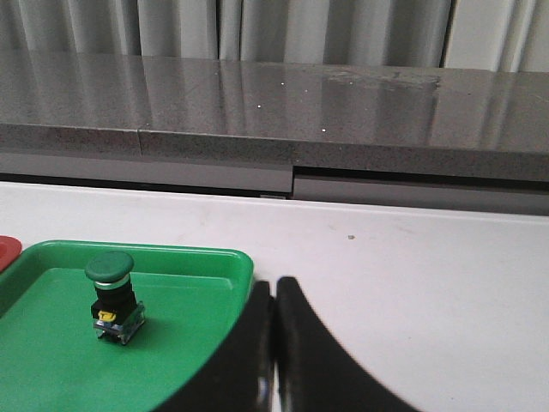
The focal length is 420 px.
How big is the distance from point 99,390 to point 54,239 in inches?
8.14

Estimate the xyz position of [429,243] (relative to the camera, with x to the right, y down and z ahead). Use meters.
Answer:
(0.190, 0.058, 0.528)

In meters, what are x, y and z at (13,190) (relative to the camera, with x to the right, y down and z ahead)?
(-0.403, -0.010, 0.647)

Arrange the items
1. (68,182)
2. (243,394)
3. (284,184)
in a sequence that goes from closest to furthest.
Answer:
(243,394), (284,184), (68,182)

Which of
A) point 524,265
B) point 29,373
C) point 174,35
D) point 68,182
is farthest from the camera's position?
point 174,35

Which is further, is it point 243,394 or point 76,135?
point 76,135

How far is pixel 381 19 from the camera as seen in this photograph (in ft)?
3.554

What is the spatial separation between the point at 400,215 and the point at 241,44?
741 millimetres

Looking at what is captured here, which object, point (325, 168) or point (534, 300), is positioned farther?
point (325, 168)

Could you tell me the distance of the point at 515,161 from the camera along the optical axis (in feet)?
1.827

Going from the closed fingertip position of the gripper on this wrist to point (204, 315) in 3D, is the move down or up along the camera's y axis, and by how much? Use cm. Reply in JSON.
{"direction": "down", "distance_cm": 8.3}

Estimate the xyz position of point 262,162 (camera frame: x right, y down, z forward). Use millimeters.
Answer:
(-22, -49, 602)

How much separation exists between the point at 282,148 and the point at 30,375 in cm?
38.3

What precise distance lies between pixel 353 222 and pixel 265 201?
13.5 centimetres

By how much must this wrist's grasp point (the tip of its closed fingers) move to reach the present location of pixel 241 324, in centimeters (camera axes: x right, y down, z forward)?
(-0.8, -0.5, -2.8)

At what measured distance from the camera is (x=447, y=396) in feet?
1.087

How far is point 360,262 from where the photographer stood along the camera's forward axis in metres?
0.489

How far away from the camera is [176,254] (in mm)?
459

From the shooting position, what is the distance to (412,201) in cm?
61.1

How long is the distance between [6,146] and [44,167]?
59 mm

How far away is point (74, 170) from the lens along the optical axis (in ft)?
2.155

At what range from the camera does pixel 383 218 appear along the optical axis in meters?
0.581

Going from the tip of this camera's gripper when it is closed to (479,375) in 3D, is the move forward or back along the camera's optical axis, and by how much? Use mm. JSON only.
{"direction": "forward", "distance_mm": 233}

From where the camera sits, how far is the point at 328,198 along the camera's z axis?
62.2 centimetres

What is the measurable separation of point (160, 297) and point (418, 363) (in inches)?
9.95

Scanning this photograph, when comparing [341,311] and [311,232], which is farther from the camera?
[311,232]

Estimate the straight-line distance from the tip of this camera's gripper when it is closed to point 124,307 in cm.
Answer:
28.9
